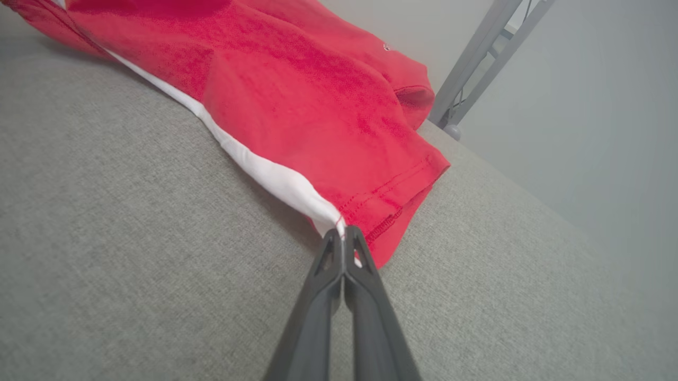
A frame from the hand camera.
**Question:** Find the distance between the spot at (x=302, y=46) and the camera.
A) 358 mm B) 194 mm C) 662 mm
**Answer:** B) 194 mm

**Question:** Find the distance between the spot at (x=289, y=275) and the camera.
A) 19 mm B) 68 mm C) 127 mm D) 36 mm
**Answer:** C) 127 mm

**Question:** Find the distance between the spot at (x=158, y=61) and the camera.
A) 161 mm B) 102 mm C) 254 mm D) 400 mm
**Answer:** A) 161 mm

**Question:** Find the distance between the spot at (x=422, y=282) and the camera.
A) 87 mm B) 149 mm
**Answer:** B) 149 mm

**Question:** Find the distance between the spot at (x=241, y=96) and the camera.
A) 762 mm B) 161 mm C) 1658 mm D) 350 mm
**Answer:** B) 161 mm

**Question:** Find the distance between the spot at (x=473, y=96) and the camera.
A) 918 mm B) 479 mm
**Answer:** B) 479 mm

